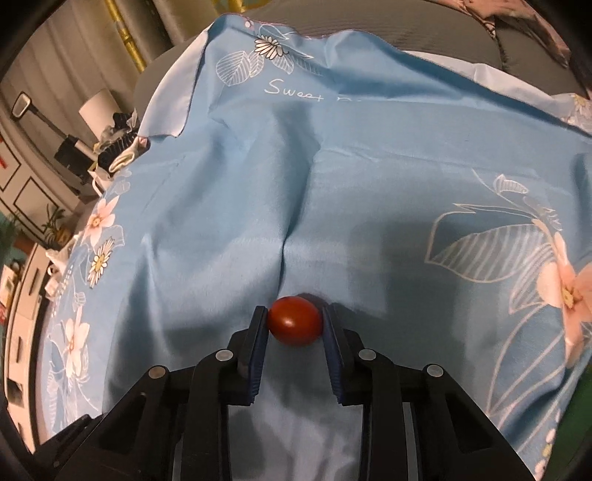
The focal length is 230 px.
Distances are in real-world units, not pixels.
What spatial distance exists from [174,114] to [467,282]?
0.51m

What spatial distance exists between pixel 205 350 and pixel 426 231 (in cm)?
14.9

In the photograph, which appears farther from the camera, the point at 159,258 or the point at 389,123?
the point at 389,123

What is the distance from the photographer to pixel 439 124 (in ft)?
0.65

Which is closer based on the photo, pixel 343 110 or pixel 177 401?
pixel 177 401

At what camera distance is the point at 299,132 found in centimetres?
19.4

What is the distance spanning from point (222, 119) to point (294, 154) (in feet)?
0.47

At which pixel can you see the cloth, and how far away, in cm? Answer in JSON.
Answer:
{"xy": [370, 185], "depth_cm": 15.8}

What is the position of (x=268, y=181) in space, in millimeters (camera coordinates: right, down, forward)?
(-18, -48, 145)

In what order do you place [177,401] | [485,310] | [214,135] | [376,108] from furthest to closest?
1. [214,135]
2. [376,108]
3. [485,310]
4. [177,401]

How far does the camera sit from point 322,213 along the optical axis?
0.14 metres

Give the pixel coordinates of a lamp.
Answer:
[92, 107]

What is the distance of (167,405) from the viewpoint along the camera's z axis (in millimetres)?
55

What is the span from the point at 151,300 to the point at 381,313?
6.05 inches

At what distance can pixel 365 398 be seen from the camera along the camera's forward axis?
0.07 meters

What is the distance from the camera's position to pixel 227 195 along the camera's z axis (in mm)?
183

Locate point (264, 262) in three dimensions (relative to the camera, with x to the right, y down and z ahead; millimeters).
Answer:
(-17, 5, 124)

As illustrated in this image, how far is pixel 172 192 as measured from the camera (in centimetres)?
23.7

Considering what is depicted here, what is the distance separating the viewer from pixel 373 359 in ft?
0.25
